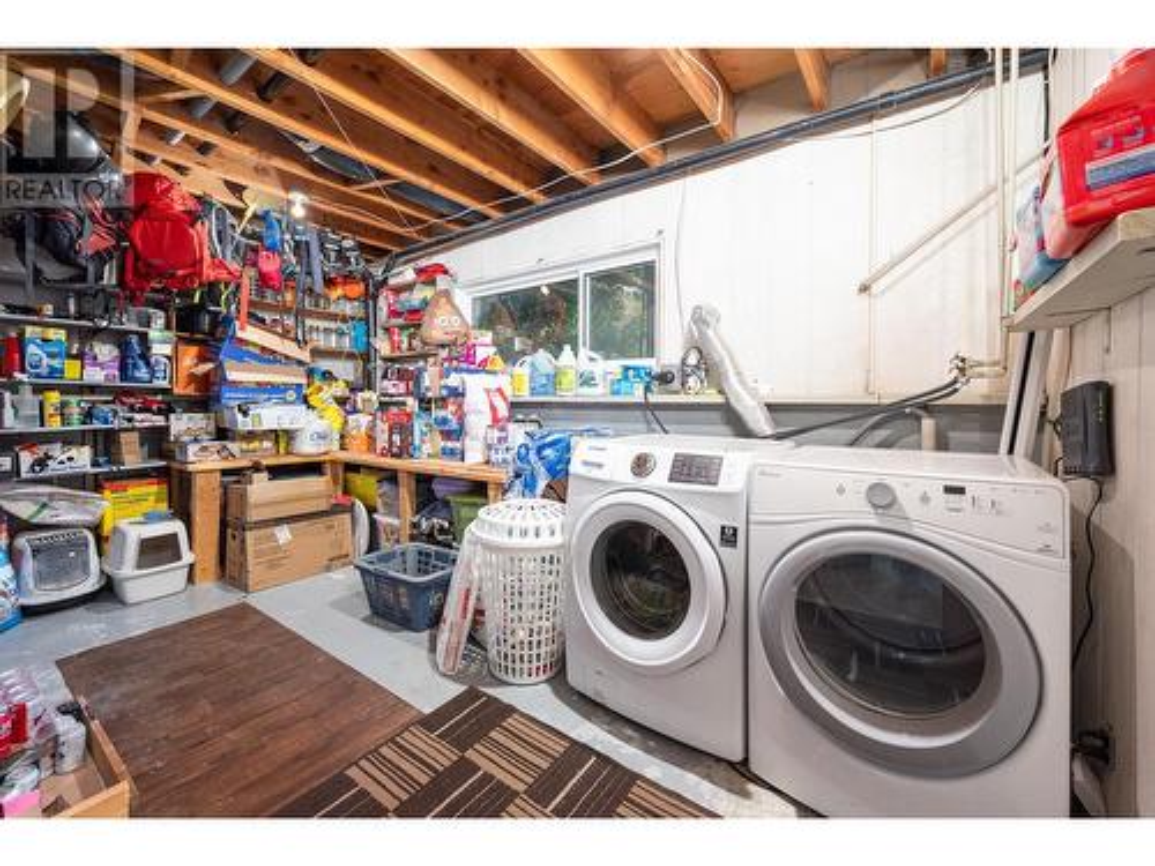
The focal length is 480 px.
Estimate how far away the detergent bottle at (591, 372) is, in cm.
268.6
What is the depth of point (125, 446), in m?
2.88
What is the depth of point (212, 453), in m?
2.86
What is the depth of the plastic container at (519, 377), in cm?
292.9
